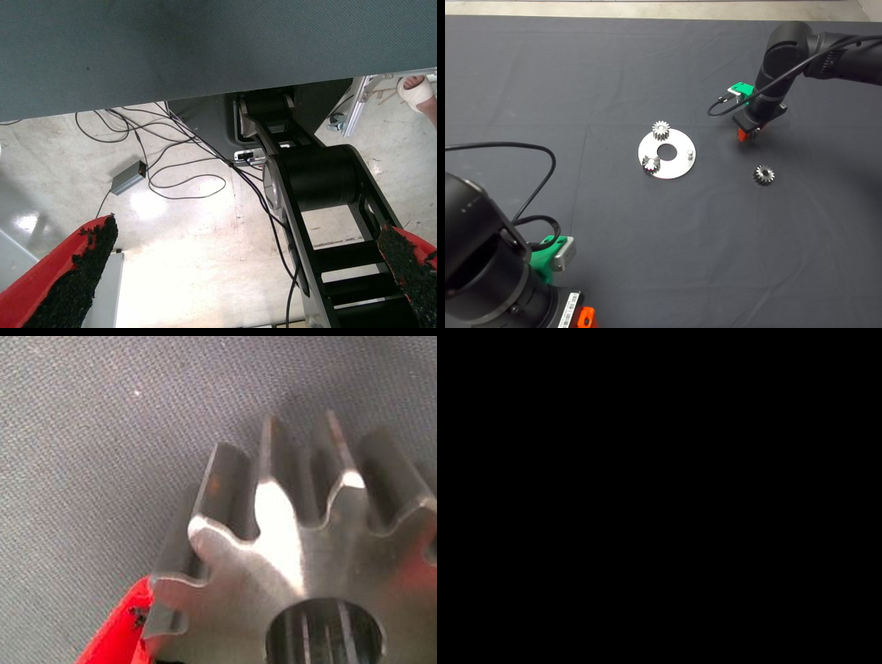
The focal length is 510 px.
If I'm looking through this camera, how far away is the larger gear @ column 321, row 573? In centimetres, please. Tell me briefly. It's roughly 6.5cm from the lens.
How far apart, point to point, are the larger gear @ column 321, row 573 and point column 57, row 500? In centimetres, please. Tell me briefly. Best guess: 7.3cm.
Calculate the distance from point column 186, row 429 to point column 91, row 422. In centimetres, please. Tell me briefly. Roughly 2.0cm in a straight line.
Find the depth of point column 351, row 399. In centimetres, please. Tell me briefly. The camera is 10.9cm from point column 351, row 399.
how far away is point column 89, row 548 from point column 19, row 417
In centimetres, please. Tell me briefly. approx 3.5cm
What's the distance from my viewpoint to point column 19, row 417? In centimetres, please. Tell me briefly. It's about 10.8cm away.
